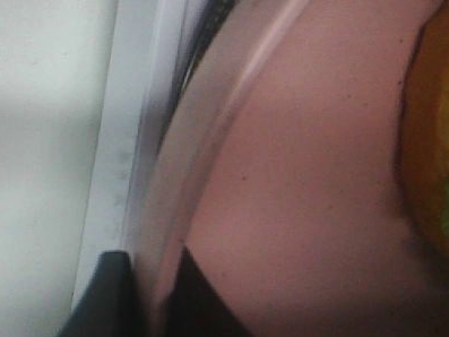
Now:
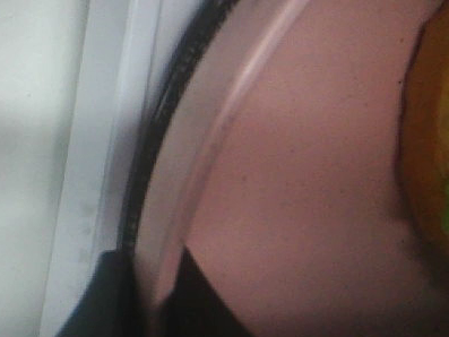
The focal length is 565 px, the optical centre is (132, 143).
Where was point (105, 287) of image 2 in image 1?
on the gripper
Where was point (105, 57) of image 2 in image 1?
[136, 32]
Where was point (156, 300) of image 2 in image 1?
on the gripper
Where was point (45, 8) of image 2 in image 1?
out of view
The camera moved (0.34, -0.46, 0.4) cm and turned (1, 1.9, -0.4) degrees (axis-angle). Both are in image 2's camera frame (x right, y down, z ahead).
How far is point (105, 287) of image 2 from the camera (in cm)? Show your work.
In image 1: it moves with the camera, so can't triangulate
Depth by eye ≈ 9.7 cm
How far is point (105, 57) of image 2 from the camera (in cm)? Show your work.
In image 1: (136, 32)
Lens distortion: small
Without the rotation = (136, 32) rotated by (-1, -1.9, 0.4) degrees = (118, 42)
Parallax in y = 42 − 57 = -15 px
Pixels from centre = 42 − 143 = -101 px
Depth = (focal length × move down − pixels from centre × move ahead) ÷ parallax = (565 × (-0.46) − (-101) × 0.4) ÷ (-15) = (-259.9 − (-40.4)) ÷ (-15) = -219.5 ÷ (-15) = 14.6 cm
